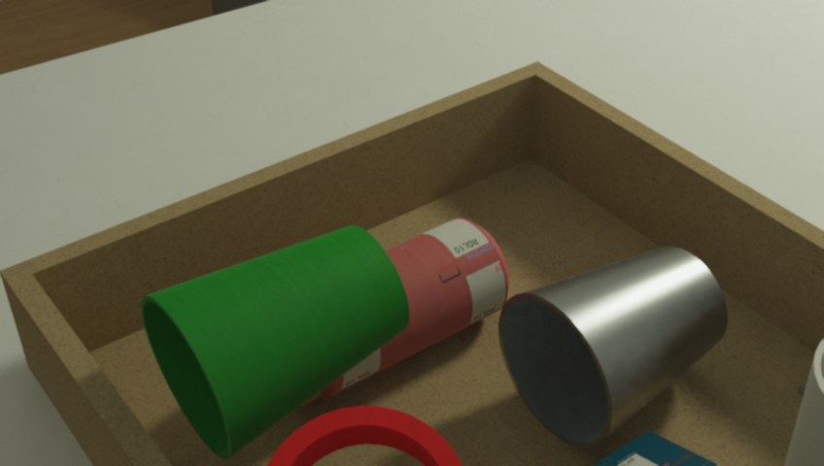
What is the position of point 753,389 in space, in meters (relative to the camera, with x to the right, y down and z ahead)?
(0.198, 0.091, 0.665)

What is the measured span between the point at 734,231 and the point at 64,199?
18.41 inches

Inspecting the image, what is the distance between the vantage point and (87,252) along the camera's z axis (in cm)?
66.0

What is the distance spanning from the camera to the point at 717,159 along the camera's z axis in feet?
2.82

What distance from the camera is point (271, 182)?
0.72 meters

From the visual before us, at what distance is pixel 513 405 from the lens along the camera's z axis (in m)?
0.66

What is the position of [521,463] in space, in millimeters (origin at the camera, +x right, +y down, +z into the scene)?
(59, 126, 623)

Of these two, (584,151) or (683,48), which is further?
(683,48)

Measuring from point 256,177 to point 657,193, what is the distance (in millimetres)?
262

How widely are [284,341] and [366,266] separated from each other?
6.0cm

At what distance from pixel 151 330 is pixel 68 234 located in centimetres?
24.0

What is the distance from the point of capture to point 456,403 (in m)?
0.66

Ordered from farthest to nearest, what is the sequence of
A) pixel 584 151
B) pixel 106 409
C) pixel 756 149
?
pixel 756 149, pixel 584 151, pixel 106 409

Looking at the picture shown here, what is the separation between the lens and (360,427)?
0.52 metres

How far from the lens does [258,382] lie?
534 mm

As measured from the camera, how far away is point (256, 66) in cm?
98.3

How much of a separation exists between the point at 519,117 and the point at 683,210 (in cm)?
14.9

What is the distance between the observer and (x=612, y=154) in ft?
2.55

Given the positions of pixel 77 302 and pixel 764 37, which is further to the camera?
pixel 764 37

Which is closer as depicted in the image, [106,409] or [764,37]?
[106,409]

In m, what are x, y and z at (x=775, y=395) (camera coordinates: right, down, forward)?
(0.210, 0.094, 0.661)

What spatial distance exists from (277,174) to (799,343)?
337 mm

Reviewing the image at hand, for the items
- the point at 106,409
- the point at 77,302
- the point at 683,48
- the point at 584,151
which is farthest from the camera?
the point at 683,48
